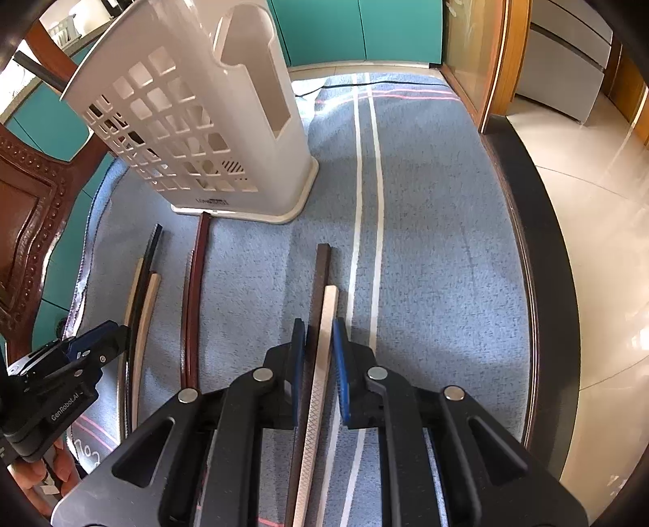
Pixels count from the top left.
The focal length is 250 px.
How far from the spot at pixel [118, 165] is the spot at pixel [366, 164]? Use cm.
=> 31.8
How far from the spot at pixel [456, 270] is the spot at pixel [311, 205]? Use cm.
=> 10.1
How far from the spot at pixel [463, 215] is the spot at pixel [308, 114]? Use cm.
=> 16.7
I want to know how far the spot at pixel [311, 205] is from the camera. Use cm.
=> 16.7
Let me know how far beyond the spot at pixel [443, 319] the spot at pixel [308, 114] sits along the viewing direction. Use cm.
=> 8.9
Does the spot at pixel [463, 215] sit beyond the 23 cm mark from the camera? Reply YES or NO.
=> NO
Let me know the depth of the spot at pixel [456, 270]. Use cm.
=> 12.2
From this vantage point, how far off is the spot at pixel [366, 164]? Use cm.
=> 16.4
